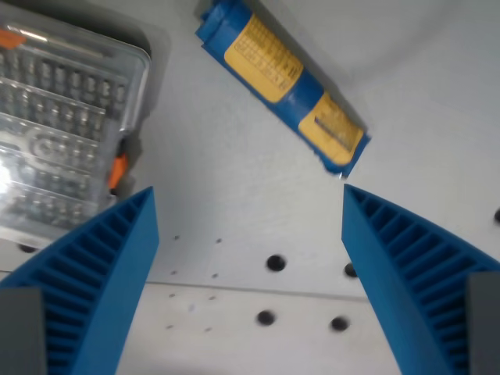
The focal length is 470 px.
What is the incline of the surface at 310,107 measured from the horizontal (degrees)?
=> 5
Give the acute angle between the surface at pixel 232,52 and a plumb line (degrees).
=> 67
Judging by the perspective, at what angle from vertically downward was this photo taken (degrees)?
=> 24
